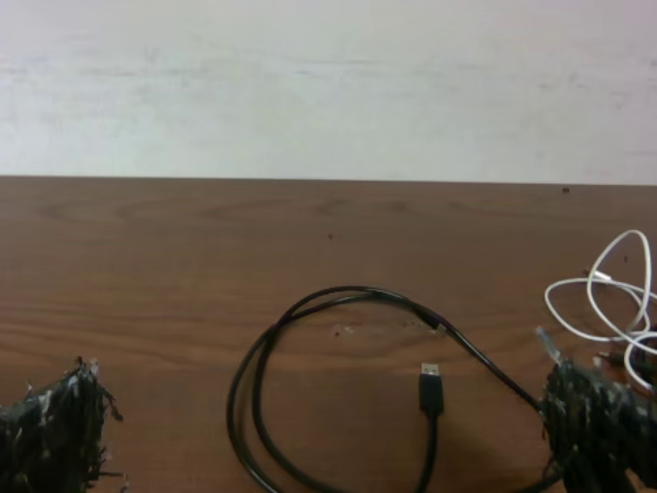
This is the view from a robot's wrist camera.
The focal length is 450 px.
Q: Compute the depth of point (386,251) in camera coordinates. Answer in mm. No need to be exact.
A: Around 461 millimetres
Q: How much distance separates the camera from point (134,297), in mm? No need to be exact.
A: Around 382 millimetres
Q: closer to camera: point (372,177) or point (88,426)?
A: Point (88,426)
